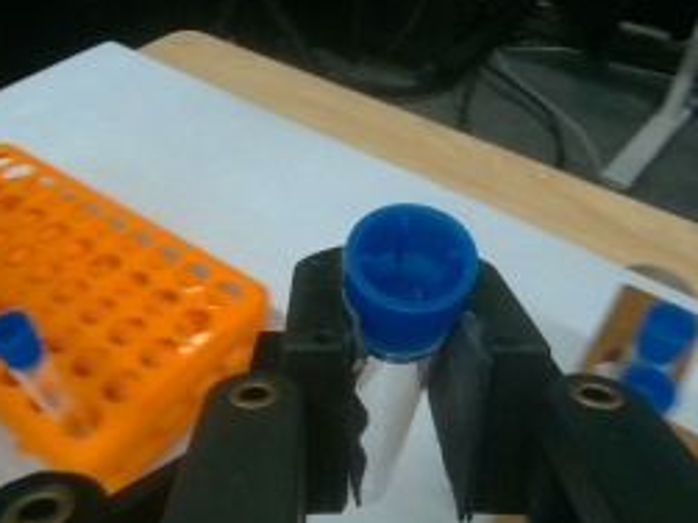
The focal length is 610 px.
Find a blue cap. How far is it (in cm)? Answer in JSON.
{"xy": [410, 254], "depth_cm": 8.2}
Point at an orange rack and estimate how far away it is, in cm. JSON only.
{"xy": [1, 237], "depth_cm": 34.4}
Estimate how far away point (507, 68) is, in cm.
184.4
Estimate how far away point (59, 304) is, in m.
0.304
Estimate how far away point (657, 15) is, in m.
1.910
